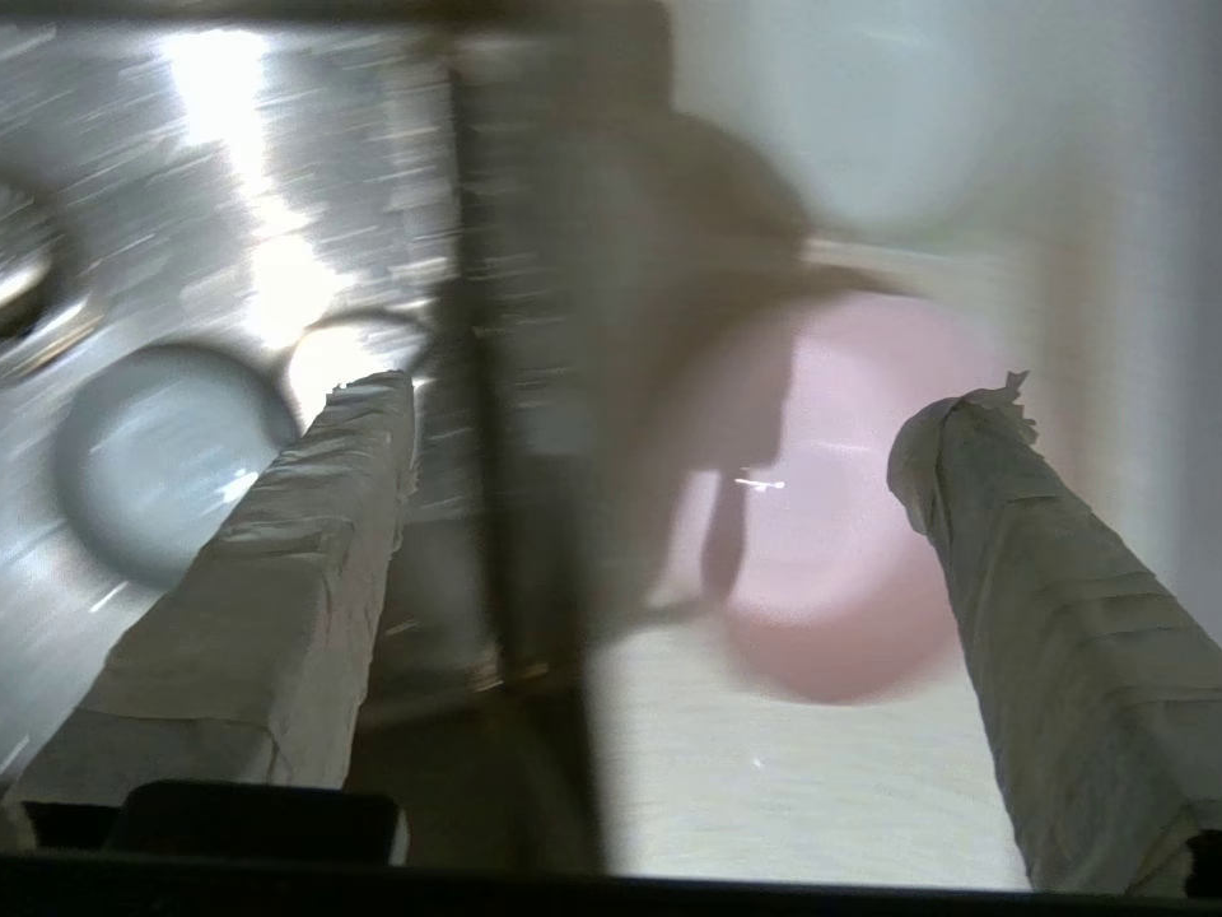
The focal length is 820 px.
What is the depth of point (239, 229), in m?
0.42
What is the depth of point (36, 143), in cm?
39.6
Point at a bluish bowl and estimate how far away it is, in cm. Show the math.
Position in the image: (155, 460)
Edges: (82, 541), (231, 358)
Size in the image = sqrt((231 - 82)**2 + (541 - 358)**2) = 236 px
Physical size ~ 12.3 cm
Distance from the camera = focal length * physical size / size in the image = 820 * 12.3 / 236 = 42.7 cm
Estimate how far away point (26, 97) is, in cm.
39.1
